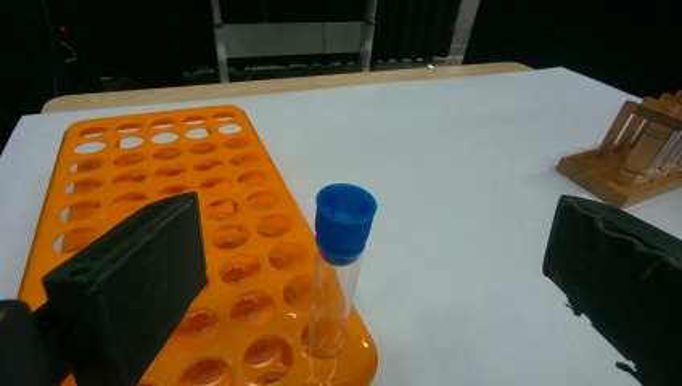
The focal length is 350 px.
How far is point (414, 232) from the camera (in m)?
0.259
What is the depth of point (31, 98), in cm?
112.5
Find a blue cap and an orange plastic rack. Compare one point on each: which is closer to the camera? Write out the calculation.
Blue cap: pixel (346, 205), depth ≈ 9.5 cm
Orange plastic rack: pixel (135, 158), depth ≈ 22.2 cm
Depths: 9.5 < 22.2
Closer: blue cap
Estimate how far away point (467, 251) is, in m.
0.248
